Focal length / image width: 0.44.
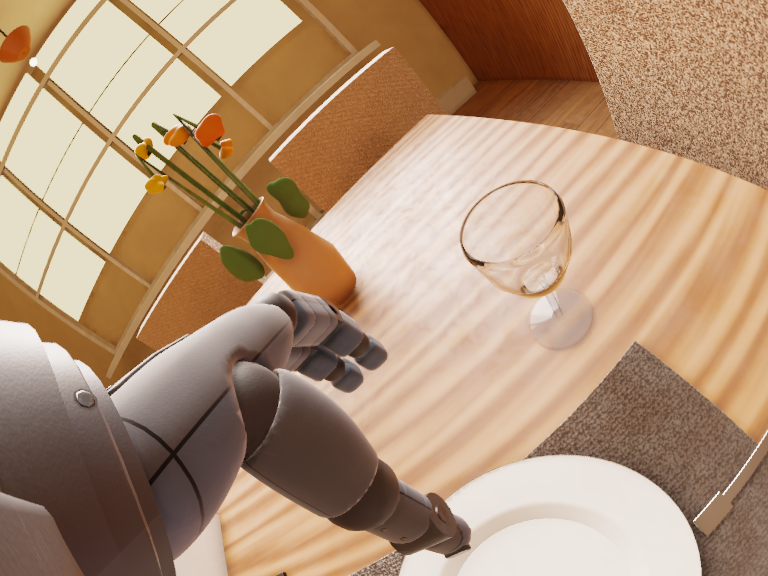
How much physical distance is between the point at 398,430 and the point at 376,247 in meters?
0.359

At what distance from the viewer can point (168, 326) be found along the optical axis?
44.75 inches

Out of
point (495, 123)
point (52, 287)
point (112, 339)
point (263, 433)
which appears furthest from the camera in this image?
point (112, 339)

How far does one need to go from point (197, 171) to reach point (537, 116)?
244.6 cm

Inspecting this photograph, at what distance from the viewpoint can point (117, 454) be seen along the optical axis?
0.031m

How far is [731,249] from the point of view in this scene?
0.206 meters

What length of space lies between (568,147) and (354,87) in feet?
2.287

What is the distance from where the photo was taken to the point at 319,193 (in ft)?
3.299

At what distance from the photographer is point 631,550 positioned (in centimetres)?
14.5

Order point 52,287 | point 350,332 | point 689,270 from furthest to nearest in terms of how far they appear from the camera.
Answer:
point 52,287
point 689,270
point 350,332

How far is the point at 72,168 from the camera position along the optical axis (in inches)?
63.51

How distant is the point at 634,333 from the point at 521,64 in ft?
8.518

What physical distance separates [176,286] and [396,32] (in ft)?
8.306

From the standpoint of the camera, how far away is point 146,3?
1295 mm

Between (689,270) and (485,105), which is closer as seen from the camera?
(689,270)

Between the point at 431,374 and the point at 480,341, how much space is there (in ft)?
0.234

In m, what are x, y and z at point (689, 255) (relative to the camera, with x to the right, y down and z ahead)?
(0.314, -0.033, 0.242)

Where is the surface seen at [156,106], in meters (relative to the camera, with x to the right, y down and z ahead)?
(-1.596, -1.273, 1.726)

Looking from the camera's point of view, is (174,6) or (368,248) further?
(174,6)

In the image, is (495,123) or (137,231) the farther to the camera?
(137,231)

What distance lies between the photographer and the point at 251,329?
83mm

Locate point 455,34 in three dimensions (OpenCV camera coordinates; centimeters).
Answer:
(60.7, -215.3, 223.3)

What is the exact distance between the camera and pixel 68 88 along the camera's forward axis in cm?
132.3
